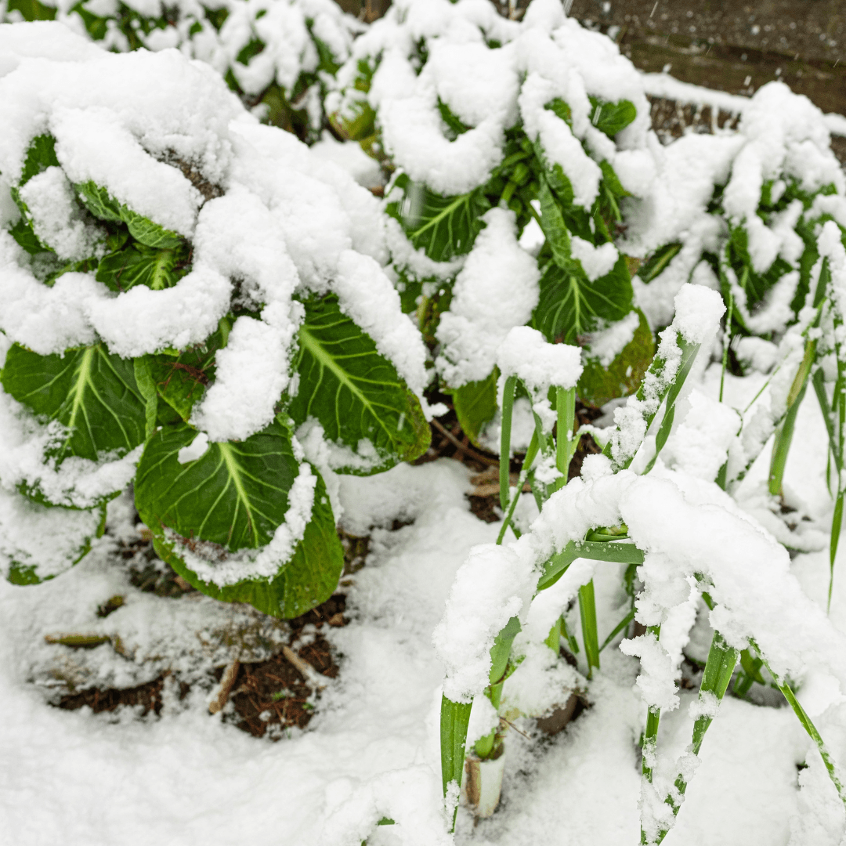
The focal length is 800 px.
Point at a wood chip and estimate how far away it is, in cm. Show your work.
Position in the image: (225, 687)
Endpoints: (213, 713), (236, 659)
Size in the image = √((236 − 213)² + (713 − 659)²) = 59 px
True size ≈ 6.3 cm
Distance = focal length × true size / size in the image = 800 × 6.3 / 59 = 85.4 cm
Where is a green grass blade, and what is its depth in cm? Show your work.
Position in the image: (790, 420)
Endpoints: (770, 493), (812, 340)
Size in the image = √((812 − 770)² + (493 − 340)²) = 159 px
True size ≈ 17.1 cm
Distance = focal length × true size / size in the image = 800 × 17.1 / 159 = 86.0 cm
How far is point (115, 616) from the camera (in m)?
0.90
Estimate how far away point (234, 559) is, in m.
0.79
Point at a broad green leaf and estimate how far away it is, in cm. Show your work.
Position in the image: (291, 575)
Endpoints: (186, 580), (341, 557)
Size in the image = √((341 − 186)² + (580 − 557)²) = 157 px
True size ≈ 16.0 cm
Distance = focal length × true size / size in the image = 800 × 16.0 / 157 = 81.5 cm
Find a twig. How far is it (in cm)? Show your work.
Position in the image: (462, 446)
Endpoints: (432, 423), (497, 466)
Size in the image = √((497 − 432)² + (466 − 423)²) = 78 px
True size ≈ 11.2 cm
Distance = focal length × true size / size in the image = 800 × 11.2 / 78 = 114.9 cm
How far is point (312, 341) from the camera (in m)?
0.83
